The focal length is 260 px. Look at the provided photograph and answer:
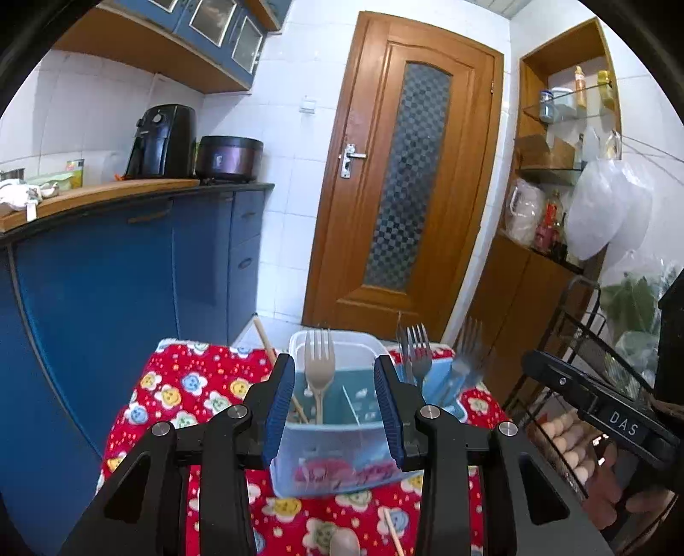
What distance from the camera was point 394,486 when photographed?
0.227 meters

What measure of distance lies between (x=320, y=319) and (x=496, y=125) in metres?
1.531

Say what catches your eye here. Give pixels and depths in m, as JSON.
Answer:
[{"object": "red flowered cloth", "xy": [180, 385], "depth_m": 0.312}, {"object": "translucent divided utensil holder", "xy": [342, 453], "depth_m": 0.177}]

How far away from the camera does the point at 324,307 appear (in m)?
1.506

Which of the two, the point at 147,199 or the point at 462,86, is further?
the point at 462,86

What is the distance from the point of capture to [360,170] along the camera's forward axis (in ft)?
3.944

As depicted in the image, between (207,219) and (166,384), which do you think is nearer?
(166,384)

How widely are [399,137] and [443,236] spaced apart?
0.572 m

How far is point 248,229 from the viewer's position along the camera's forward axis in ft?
3.824

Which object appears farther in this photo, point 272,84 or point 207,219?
point 272,84

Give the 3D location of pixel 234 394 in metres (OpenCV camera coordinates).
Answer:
(-0.141, 0.141, 0.327)

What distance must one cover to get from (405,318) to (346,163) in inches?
36.18

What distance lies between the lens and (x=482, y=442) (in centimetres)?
6.2

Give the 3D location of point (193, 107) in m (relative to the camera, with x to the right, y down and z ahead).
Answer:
(-0.785, -1.021, 1.023)

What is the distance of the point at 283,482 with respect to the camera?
19.5 centimetres

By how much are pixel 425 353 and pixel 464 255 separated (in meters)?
1.281

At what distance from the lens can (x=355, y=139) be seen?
3.744 ft

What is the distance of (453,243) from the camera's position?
4.318 ft
